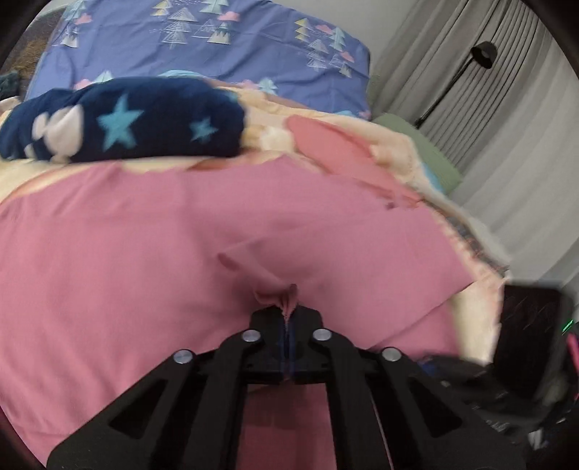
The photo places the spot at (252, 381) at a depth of 66 mm.
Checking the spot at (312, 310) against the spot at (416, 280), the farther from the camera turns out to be the spot at (416, 280).
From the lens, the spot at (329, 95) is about 829 mm away.
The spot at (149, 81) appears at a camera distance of 163 mm.
